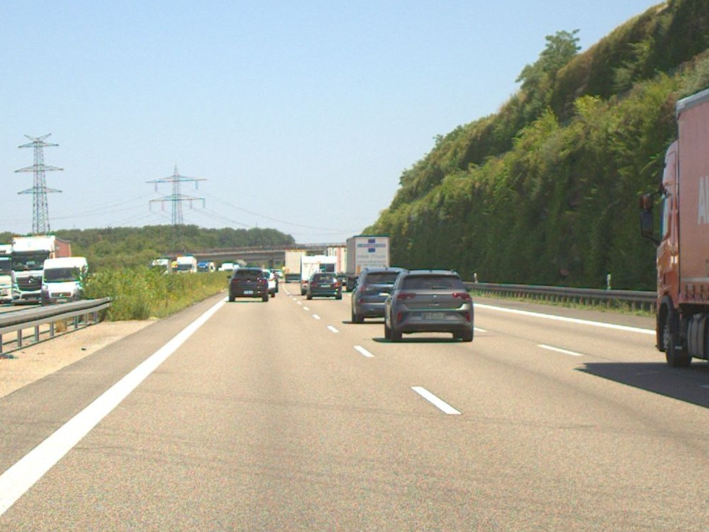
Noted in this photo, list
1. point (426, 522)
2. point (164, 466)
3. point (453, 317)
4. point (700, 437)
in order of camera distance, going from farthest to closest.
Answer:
point (453, 317) > point (700, 437) > point (164, 466) > point (426, 522)

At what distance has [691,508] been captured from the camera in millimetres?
15422

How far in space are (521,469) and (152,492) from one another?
330 centimetres

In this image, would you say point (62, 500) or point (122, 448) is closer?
point (62, 500)

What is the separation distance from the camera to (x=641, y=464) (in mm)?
19077

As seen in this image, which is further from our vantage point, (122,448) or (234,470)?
(122,448)

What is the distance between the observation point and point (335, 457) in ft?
64.0

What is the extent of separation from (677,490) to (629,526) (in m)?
2.44

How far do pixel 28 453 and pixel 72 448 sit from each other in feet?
2.78

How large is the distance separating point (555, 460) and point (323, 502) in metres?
4.01

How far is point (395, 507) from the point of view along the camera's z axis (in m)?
15.5

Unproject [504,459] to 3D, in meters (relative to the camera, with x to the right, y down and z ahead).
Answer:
(1.20, 1.54, 19.31)

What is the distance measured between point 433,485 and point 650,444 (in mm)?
4337

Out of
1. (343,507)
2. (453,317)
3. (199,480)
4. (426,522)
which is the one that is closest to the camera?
(426,522)

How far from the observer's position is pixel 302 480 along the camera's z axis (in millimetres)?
17477

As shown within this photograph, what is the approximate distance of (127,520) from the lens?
14.5m

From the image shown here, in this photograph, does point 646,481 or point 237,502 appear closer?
point 237,502

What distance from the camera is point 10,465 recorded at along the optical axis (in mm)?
18650

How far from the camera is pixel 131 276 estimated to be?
76954 millimetres

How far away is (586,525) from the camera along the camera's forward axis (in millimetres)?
14515

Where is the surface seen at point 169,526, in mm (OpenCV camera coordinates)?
(-1096, 1535, 14230)

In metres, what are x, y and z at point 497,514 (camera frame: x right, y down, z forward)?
(0.89, 1.54, 15.07)

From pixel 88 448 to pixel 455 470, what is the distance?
145 inches
